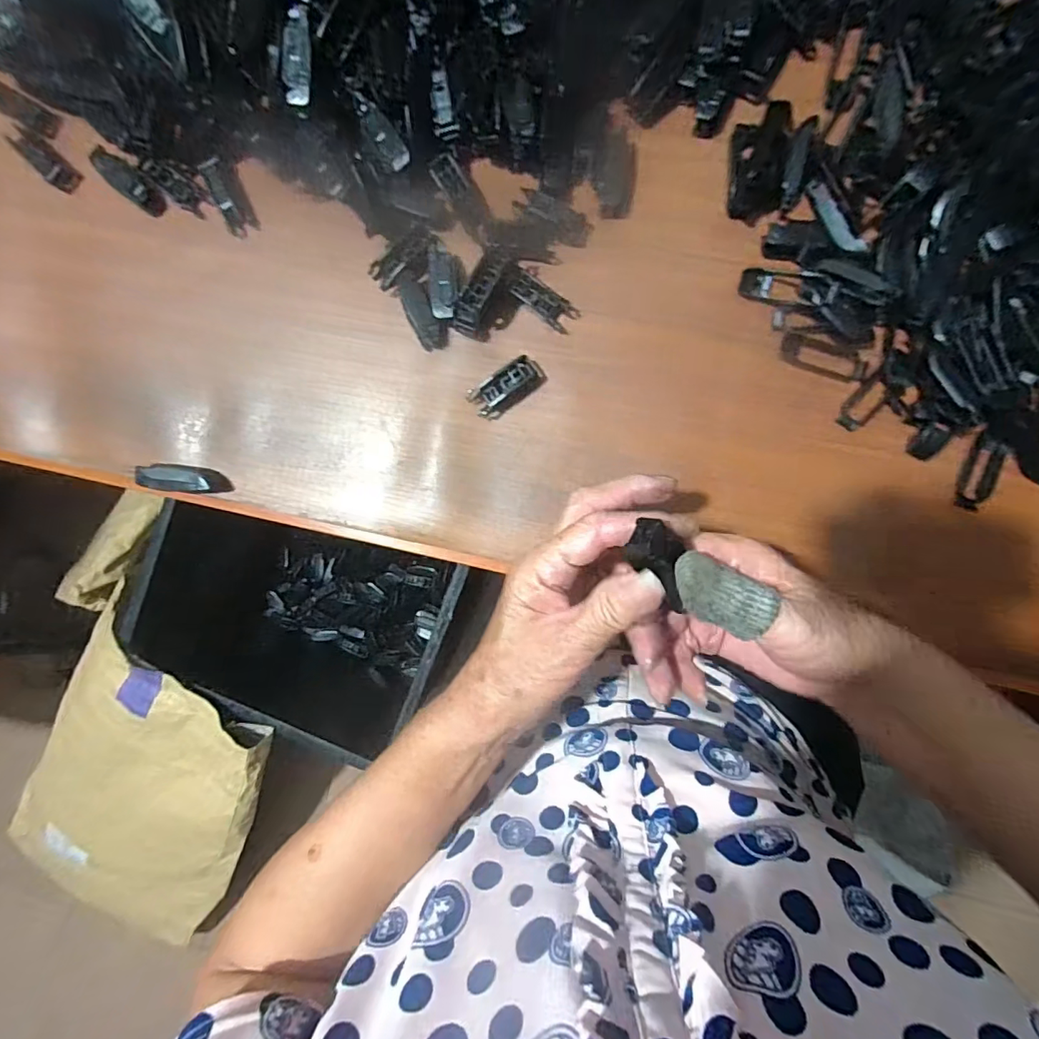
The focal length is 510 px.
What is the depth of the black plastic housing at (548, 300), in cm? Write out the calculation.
Edge pixels: (512, 270), (577, 318)
Actual size ≈ 5.3 cm
Size in the image = √((577 - 512)² + (318 - 270)²) = 81 px
Depth = focal length · actual size / size in the image = 510 · 5.3 / 81 = 33.4 cm
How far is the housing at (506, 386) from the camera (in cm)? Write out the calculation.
Edge pixels: (477, 410), (538, 364)
Actual size ≈ 5.1 cm
Size in the image = √((538 - 477)² + (410 - 364)²) = 76 px
Depth = focal length · actual size / size in the image = 510 · 5.1 / 76 = 34.2 cm
